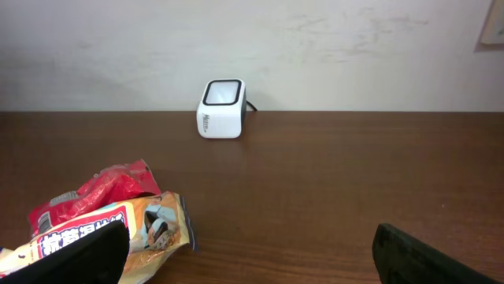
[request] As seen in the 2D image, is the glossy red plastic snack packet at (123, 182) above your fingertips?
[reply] yes
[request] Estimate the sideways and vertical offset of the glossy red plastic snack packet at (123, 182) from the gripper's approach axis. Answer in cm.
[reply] left by 16.6 centimetres, then down by 11.5 centimetres
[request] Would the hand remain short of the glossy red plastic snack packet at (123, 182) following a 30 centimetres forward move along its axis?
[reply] no
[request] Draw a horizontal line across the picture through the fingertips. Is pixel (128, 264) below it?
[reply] yes
